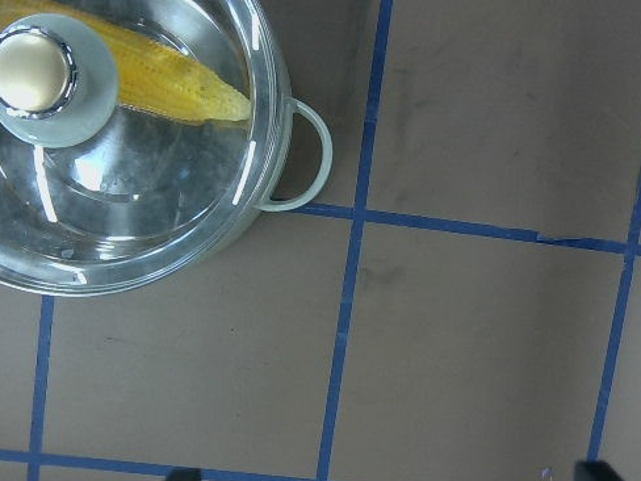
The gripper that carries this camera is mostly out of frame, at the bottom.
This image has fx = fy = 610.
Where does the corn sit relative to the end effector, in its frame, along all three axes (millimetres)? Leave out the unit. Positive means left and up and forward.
[+125, +146, +248]

